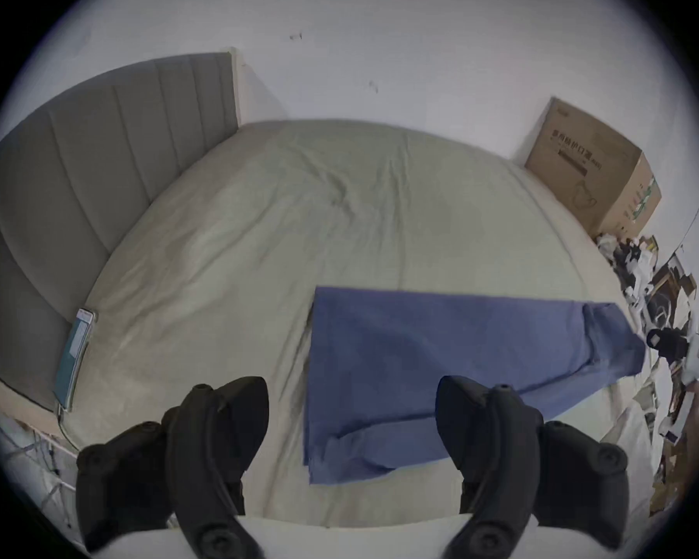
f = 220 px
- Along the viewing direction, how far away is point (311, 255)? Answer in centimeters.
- 28.2 centimeters.
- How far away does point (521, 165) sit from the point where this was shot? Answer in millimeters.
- 874 millimeters.
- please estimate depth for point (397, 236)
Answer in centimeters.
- 32.3 centimeters.
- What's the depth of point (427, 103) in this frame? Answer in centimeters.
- 72.2 centimeters.
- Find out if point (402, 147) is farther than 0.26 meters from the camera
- Yes.
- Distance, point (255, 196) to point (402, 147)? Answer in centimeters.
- 48.6 centimeters.
